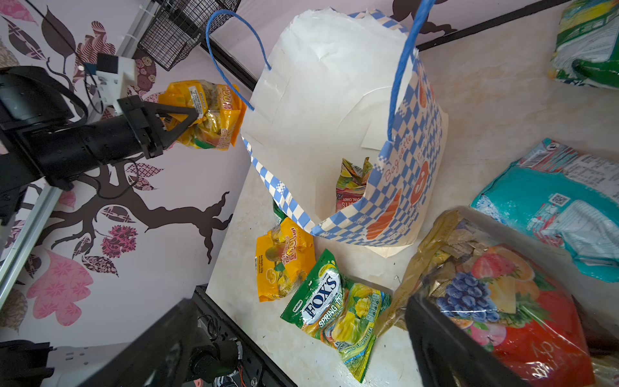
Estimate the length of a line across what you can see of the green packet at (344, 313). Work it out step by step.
Real size ≈ 11.8 cm
Edge pixels: (323, 342), (365, 285)
Size in the image = √((365 − 323)² + (342 − 285)²) = 71 px
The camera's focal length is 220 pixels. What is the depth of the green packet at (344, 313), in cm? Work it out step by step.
Distance from the camera = focal length × real size ÷ size in the image = 220 × 11.8 ÷ 71 = 36.6 cm
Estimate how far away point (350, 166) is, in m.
0.465
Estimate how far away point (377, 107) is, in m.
0.486
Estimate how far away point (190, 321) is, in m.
0.091
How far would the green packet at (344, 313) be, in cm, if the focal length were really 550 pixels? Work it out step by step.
Distance from the camera = focal length × real size ÷ size in the image = 550 × 11.8 ÷ 71 = 91.4 cm
